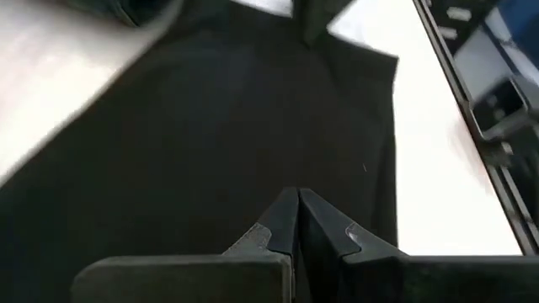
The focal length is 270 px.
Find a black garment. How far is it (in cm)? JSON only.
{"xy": [244, 114], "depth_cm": 23.8}
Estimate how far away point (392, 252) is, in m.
0.060
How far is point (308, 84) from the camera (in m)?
0.272
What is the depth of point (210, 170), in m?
0.205
